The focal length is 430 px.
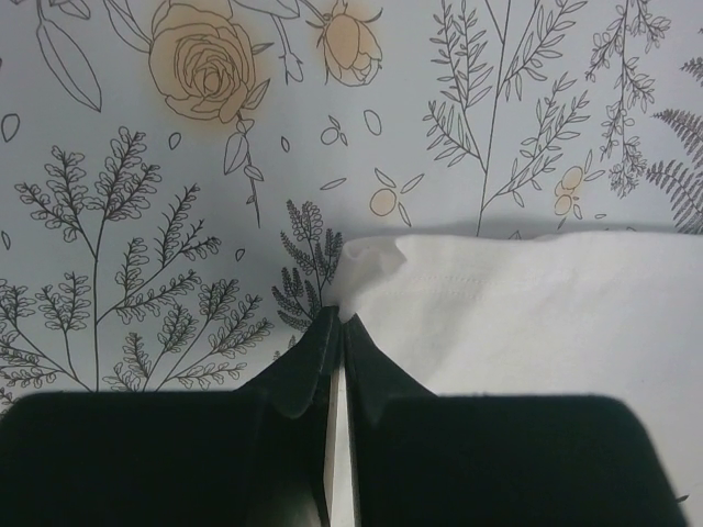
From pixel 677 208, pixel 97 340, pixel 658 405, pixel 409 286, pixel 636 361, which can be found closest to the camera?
pixel 97 340

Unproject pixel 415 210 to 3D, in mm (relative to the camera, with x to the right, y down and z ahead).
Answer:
(25, -19, 145)

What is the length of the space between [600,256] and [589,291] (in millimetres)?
16

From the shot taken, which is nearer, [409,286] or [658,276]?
[409,286]

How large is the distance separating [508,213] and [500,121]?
34 mm

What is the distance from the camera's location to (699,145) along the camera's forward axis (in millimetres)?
175

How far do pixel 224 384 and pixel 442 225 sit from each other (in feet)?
0.308

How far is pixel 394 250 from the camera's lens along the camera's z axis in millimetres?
147

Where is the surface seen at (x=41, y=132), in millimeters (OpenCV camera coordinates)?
(-74, -33, 104)

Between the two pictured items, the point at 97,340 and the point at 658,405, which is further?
the point at 658,405

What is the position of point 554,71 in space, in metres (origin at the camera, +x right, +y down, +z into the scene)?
(0.070, -0.064, 0.140)

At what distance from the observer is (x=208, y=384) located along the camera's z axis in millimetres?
148

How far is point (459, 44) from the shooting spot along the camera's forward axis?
0.127 m

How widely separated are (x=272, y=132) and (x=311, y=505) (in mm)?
93

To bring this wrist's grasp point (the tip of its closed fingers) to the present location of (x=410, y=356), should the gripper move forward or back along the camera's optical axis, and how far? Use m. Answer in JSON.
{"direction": "forward", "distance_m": 0.019}

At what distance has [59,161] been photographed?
107 millimetres

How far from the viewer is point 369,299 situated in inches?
5.93

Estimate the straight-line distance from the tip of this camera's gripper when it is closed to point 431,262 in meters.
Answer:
0.038

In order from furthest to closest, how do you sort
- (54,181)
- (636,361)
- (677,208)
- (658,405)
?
(658,405) > (636,361) > (677,208) > (54,181)

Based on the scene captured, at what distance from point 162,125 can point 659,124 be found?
177 millimetres

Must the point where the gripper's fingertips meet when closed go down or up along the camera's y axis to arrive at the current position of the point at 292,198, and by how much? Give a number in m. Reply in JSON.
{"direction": "up", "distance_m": 0.039}

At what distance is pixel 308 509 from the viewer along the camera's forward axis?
6.7cm

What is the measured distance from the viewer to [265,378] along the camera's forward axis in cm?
8.5

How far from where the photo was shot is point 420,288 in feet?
0.513

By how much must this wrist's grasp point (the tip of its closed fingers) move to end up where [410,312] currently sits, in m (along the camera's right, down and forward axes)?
(0.026, -0.001, 0.010)

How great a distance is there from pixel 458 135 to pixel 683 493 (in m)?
0.338

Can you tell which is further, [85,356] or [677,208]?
[677,208]
